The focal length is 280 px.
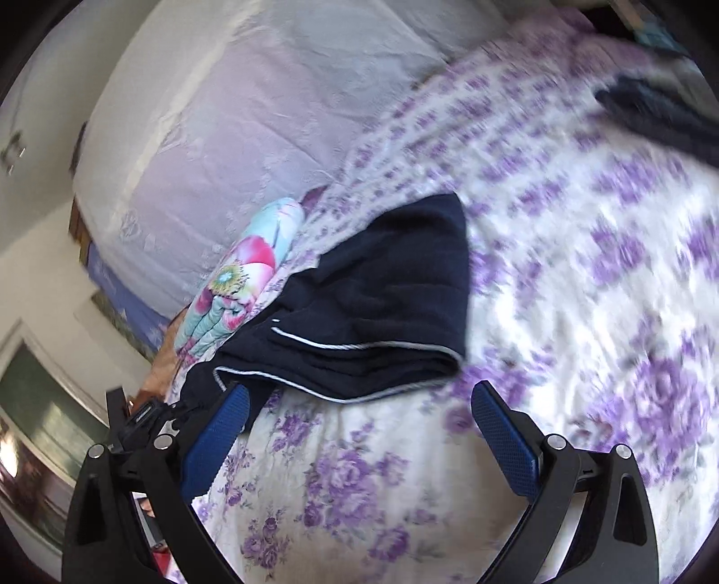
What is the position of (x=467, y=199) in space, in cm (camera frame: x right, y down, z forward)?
(11.6, -11.7, 27.2)

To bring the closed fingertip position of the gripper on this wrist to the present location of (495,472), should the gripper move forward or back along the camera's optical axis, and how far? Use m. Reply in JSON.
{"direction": "back", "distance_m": 0.037}

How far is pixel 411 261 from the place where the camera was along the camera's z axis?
19.8 centimetres

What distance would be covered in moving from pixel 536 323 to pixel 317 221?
25.40 inches

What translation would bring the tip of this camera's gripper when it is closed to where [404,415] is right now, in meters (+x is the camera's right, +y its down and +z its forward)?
(0.023, 0.026, 0.019)

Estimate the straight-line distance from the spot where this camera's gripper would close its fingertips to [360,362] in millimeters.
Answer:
60

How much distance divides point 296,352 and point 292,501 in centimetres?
11.8

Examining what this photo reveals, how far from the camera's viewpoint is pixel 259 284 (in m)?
0.56

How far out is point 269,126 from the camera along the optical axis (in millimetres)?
648

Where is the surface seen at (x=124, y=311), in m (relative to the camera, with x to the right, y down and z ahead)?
(-1.485, 0.030, 1.271)

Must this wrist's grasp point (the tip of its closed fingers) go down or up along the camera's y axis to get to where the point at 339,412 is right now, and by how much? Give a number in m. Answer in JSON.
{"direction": "down", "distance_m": 0.038}

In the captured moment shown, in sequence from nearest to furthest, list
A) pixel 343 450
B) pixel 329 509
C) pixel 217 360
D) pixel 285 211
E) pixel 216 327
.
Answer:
pixel 329 509 → pixel 343 450 → pixel 217 360 → pixel 216 327 → pixel 285 211

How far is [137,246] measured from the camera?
2.852ft

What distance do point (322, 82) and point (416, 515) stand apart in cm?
81.4

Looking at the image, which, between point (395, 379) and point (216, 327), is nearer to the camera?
point (395, 379)

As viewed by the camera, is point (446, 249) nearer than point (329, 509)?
No

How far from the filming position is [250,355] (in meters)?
0.21

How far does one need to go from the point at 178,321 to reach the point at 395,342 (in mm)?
1065

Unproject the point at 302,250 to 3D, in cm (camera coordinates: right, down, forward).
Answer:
(-13.6, -13.0, 62.8)

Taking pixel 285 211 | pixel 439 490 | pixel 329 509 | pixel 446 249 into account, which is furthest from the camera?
pixel 285 211

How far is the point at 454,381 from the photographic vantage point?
0.466 feet

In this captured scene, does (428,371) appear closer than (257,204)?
Yes

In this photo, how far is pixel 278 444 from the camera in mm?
214

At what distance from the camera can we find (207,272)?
99.2cm

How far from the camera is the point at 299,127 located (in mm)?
646

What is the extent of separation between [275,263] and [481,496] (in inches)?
24.52

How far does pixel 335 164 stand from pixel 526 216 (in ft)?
2.16
